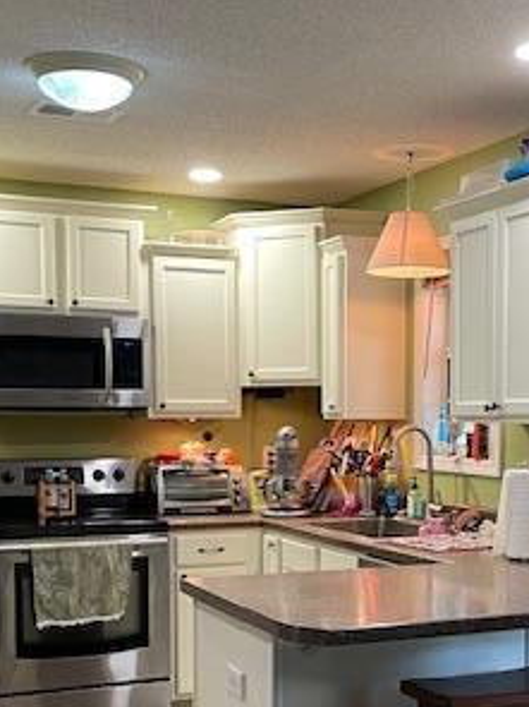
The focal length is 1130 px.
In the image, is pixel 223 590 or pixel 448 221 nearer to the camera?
pixel 223 590

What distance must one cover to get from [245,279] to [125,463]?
1.08 meters

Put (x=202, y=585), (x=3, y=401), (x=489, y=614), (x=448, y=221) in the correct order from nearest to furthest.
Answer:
(x=489, y=614), (x=202, y=585), (x=448, y=221), (x=3, y=401)

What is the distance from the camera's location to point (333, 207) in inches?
241

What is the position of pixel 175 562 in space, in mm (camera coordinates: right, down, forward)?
(-406, 949, 5123)

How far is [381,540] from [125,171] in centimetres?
215

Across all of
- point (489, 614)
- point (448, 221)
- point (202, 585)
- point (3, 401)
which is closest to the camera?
point (489, 614)

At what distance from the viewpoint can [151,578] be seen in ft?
16.5

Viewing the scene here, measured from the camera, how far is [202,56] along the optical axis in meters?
3.66

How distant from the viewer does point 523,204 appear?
3.89 m

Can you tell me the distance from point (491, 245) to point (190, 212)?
2260mm

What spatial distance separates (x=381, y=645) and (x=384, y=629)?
0.30m

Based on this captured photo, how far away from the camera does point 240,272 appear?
5.66 metres

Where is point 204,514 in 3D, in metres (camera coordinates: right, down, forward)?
(-0.29, 0.77, 5.39)

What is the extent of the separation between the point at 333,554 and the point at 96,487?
4.97 feet

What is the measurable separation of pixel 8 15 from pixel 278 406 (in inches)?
119

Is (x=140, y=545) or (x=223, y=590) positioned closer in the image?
(x=223, y=590)

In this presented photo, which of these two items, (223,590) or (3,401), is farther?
(3,401)

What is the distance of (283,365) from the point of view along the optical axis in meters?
5.55

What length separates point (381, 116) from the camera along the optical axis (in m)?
4.31

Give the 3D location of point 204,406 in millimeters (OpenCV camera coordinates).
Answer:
(-290, 262, 5583)

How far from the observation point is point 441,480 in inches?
197

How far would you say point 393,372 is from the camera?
17.5 ft
